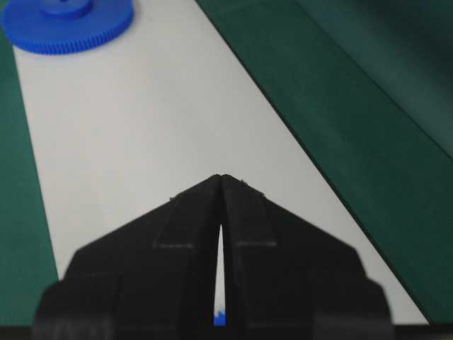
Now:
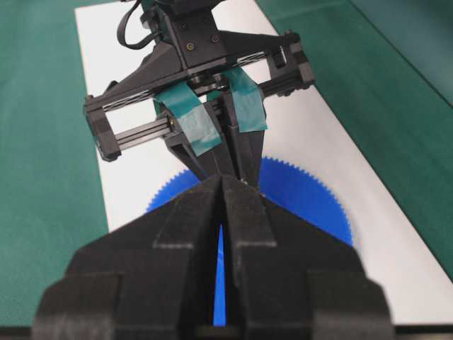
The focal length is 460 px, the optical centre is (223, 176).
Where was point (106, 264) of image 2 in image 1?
on the gripper
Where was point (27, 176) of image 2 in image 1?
out of view
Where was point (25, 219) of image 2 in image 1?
out of view
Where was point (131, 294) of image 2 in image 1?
on the gripper
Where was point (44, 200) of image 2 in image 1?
out of view
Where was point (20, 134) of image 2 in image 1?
out of view
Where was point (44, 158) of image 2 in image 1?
out of view
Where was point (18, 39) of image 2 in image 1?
out of view
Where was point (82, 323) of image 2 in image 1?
on the gripper
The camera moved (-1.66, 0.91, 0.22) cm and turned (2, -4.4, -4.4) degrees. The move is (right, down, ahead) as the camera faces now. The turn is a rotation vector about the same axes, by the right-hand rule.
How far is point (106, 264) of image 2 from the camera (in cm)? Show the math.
Same point in image 1: it moves with the camera, so can't triangulate
Depth ≈ 7.8 cm
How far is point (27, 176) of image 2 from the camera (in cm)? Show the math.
Same point in image 1: out of view, so can't triangulate
Depth ≈ 36.6 cm
